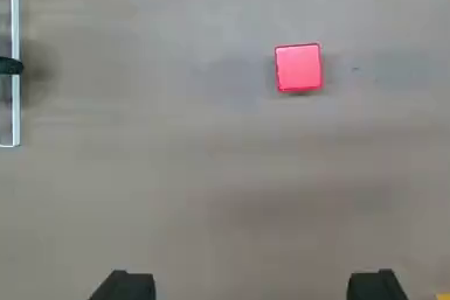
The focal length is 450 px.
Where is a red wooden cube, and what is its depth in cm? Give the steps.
Position in the image: (297, 67)
Opposite edges: (297, 45), (300, 93)
Span in pixels = √((300 - 297)² + (93 - 45)²) = 48 px
Physical span ≈ 5.3 cm
Distance = focal length × physical span / span in pixels = 450 × 5.3 / 48 = 49.7 cm
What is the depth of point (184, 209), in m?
0.63
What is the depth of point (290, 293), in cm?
65.4
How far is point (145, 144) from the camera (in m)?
0.62
